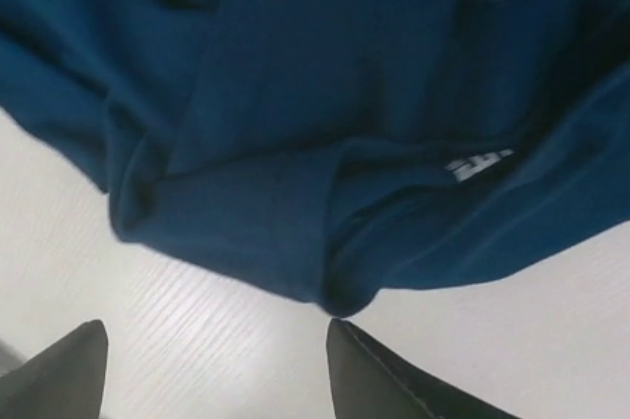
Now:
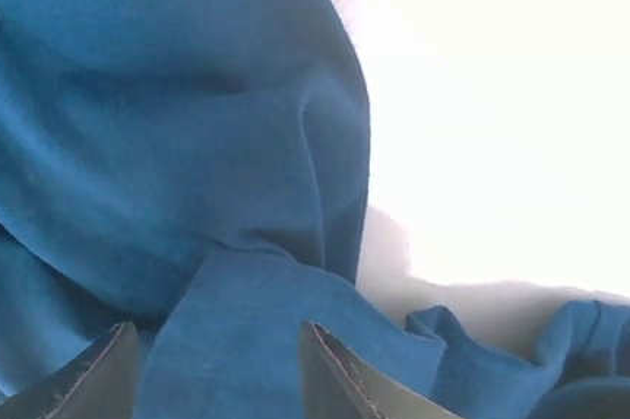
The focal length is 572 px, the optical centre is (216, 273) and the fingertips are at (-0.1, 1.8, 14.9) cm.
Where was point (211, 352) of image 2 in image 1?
[260, 22]
